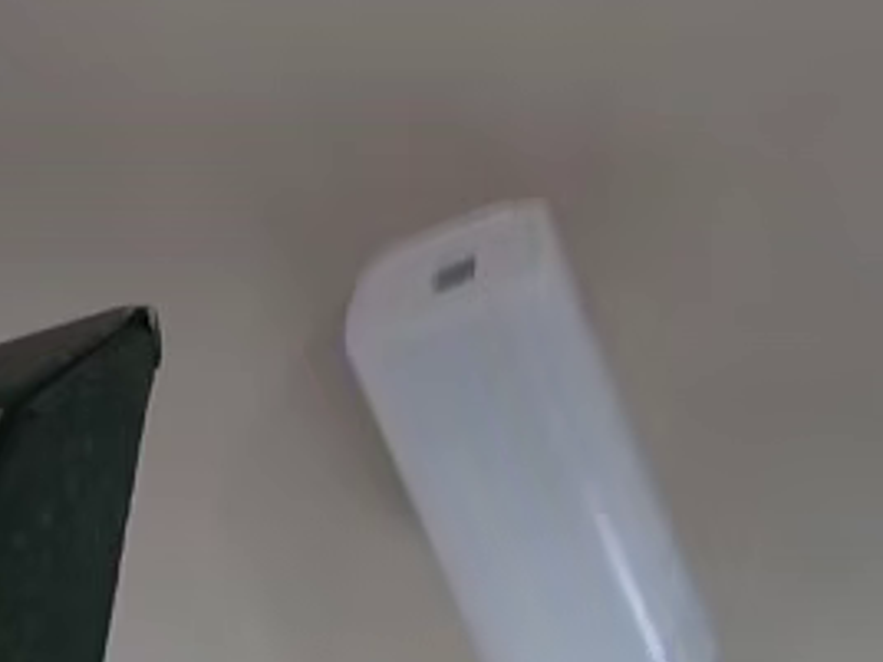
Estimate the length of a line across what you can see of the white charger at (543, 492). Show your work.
Physical size ≈ 2.2 cm
Endpoints: (428, 538), (640, 455)
Size in the image = √((640 − 428)² + (538 − 455)²) = 228 px
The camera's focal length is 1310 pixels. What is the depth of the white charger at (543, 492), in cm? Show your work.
Distance from the camera = focal length × physical size / size in the image = 1310 × 2.2 / 228 = 12.6 cm
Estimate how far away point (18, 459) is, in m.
0.073
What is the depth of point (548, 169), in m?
0.135
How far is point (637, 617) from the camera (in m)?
0.123
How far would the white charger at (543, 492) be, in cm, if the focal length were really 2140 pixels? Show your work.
Distance from the camera = focal length × physical size / size in the image = 2140 × 2.2 / 228 = 20.6 cm
